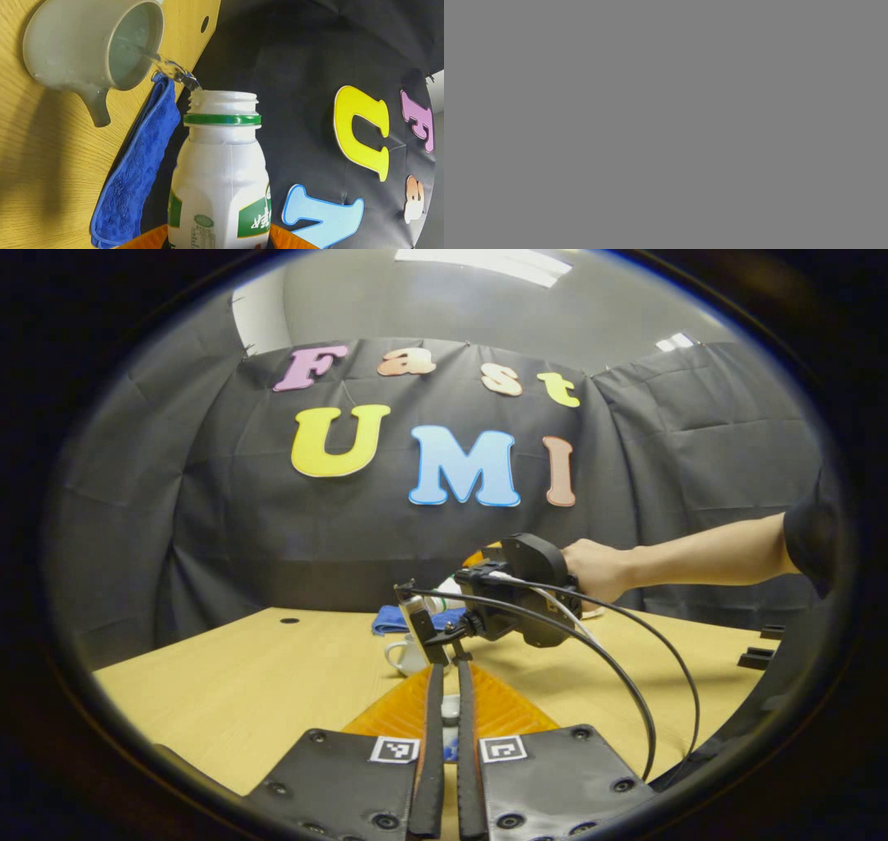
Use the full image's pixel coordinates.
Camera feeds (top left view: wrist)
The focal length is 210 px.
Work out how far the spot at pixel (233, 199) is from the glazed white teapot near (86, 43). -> 10.0 cm
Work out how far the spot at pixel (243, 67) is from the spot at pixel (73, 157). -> 50.7 cm
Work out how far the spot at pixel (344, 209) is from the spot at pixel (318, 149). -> 21.1 cm
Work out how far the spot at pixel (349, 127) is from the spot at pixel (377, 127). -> 16.6 cm
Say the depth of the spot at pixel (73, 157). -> 16.2 cm
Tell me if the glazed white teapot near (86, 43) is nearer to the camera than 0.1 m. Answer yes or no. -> Yes
